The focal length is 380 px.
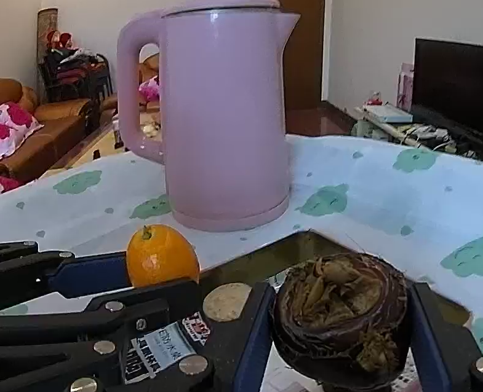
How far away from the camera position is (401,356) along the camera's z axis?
0.299ft

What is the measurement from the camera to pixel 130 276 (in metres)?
0.171

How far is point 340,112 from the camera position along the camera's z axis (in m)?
3.868

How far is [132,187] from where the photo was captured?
1.567ft

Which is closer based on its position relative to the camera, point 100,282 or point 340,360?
point 340,360

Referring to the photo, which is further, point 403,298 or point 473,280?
point 473,280

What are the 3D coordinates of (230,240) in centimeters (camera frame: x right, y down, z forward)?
(-1.1, 4.3, 36.5)

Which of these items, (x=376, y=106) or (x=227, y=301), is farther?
(x=376, y=106)

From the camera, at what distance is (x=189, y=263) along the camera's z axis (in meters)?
0.171

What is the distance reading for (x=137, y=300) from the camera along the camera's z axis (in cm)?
14.3

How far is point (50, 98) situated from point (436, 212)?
161.78 inches

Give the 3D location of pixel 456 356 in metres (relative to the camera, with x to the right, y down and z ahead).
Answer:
(0.047, 0.038, 0.071)

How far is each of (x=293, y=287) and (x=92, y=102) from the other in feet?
12.160

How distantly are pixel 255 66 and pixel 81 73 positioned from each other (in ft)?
12.488

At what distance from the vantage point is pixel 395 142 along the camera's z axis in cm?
191.7

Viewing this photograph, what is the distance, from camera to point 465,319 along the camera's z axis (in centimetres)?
17.8

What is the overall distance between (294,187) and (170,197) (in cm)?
14.9

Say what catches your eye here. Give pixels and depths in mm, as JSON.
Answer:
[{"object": "dark mangosteen", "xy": [342, 329], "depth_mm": 93}]
